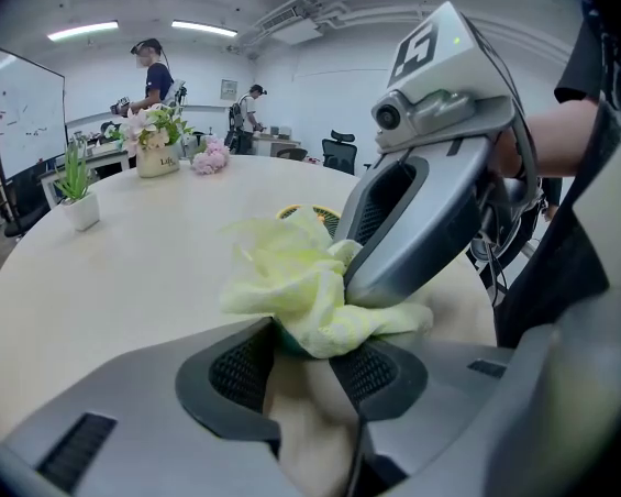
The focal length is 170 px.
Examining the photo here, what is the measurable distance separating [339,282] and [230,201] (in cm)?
25.3

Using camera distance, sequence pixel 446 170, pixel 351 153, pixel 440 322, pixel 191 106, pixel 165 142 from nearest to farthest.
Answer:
pixel 446 170 < pixel 440 322 < pixel 165 142 < pixel 351 153 < pixel 191 106

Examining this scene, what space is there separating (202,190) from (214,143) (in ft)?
0.775

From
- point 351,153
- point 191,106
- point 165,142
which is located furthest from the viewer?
point 191,106

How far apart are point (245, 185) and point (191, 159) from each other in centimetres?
26.4

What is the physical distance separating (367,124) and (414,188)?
296.4 cm

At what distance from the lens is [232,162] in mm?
537

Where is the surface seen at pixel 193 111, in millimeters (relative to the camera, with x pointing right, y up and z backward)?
(-2932, 3483, -2885)

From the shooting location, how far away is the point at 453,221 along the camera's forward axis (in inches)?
2.79

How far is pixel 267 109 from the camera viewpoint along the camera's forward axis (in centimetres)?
334.9

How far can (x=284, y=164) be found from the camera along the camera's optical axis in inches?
24.49

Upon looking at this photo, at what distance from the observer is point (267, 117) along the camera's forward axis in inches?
134.99

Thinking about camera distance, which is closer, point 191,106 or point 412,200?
point 412,200

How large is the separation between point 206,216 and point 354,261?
21.9 cm

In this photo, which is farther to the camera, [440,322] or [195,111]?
[195,111]

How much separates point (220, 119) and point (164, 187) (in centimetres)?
519.3

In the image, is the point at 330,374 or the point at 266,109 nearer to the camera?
the point at 330,374

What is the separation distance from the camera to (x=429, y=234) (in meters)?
0.074

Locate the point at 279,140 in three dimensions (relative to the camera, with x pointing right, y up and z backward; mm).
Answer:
(-609, 2220, -2989)

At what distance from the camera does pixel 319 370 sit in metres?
0.096

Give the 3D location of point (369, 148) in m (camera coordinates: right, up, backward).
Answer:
(0.960, 1.561, -2.329)

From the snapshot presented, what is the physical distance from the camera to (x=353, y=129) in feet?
7.771

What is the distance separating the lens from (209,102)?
3017 millimetres
